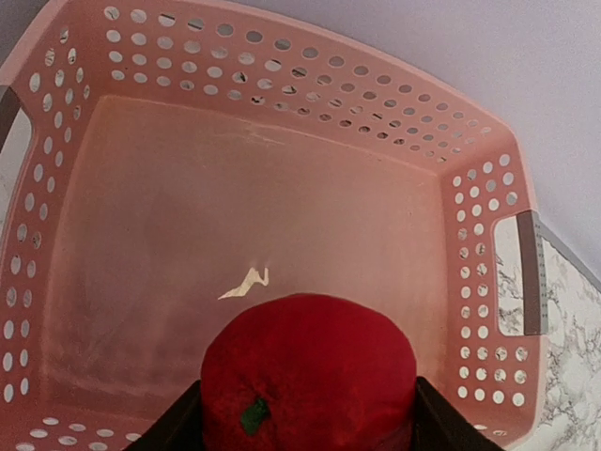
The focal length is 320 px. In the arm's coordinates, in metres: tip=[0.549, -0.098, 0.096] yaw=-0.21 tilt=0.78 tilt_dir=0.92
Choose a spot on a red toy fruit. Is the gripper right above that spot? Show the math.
Red toy fruit: pixel (310, 371)
Spot straight below the gripper: (309, 396)
Error right in the picture ~ -0.010 m
Error up in the picture ~ 0.013 m
Picture right, in the arm's axes = (cos(yaw), sin(yaw)) = (cos(-0.21), sin(-0.21)) = (0.978, -0.208)
Picture up, in the arm's axes = (-sin(yaw), cos(yaw)) = (0.208, 0.978)
Move = error right * picture right + error up * picture up = -0.010 * (0.978, -0.208) + 0.013 * (0.208, 0.978) = (-0.007, 0.015) m
New position = tip + move = (0.549, -0.098) + (-0.007, 0.015) = (0.542, -0.083) m
Length of the move = sqrt((-0.007)**2 + 0.015**2) = 0.017 m
Lined up (within 0.02 m)? 0.017 < 0.02, so yes
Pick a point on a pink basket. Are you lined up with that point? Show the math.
Pink basket: pixel (216, 140)
Spot straight below the gripper: (309, 396)
Error right in the picture ~ -0.028 m
Error up in the picture ~ 0.132 m
Picture right, in the arm's axes = (cos(yaw), sin(yaw)) = (cos(-0.21), sin(-0.21)) = (0.978, -0.208)
Picture up, in the arm's axes = (-sin(yaw), cos(yaw)) = (0.208, 0.978)
Move = error right * picture right + error up * picture up = -0.028 * (0.978, -0.208) + 0.132 * (0.208, 0.978) = (0.000, 0.135) m
New position = tip + move = (0.549, -0.098) + (0.000, 0.135) = (0.549, 0.037) m
Length of the move = sqrt(0.000**2 + 0.135**2) = 0.135 m
Lined up (within 0.02 m)? 0.135 >= 0.02, so no
